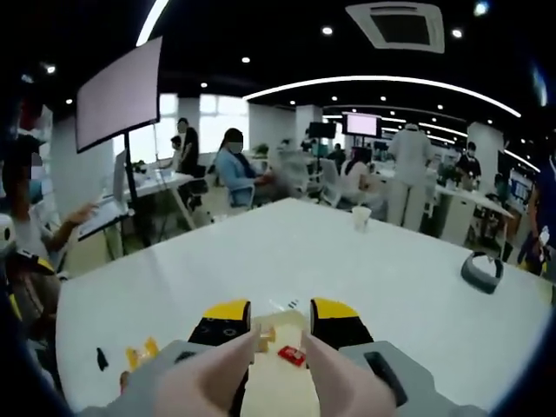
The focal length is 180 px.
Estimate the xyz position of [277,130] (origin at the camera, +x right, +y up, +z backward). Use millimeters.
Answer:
(-121, 2777, -5600)

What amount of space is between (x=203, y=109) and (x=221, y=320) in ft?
17.167

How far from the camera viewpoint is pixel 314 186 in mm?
2350

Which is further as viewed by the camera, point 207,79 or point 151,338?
point 207,79

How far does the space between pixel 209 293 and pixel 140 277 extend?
224 millimetres

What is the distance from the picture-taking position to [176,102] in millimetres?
3399

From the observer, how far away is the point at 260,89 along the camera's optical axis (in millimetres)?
4086

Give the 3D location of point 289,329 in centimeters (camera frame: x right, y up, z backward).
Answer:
(1.5, -19.9, -27.6)

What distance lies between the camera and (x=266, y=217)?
773mm

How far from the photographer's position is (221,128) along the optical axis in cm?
452.9

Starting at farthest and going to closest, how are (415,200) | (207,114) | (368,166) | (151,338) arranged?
(207,114) → (368,166) → (415,200) → (151,338)

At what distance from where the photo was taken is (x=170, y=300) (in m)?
0.323

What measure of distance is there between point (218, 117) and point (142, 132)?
7.107ft

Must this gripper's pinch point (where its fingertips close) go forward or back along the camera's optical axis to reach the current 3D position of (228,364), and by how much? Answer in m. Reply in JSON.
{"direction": "back", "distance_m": 0.078}

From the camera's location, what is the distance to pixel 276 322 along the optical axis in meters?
0.282

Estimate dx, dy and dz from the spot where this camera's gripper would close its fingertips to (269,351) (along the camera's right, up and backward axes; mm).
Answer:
(-30, -163, -108)

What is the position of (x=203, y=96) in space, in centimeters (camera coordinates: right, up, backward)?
(-206.8, 316.2, -385.0)

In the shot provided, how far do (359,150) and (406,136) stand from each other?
0.776 metres

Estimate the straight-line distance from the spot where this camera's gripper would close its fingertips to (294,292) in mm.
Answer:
277

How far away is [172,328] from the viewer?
0.256 metres

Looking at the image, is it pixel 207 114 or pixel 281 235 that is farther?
pixel 207 114

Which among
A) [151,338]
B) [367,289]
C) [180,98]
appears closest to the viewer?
[151,338]

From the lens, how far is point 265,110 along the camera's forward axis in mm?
5190

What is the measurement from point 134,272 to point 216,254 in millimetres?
269

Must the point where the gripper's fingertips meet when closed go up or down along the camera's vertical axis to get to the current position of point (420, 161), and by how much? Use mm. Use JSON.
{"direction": "up", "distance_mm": 623}

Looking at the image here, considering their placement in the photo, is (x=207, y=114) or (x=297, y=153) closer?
(x=297, y=153)

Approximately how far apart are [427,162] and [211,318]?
216.9 centimetres
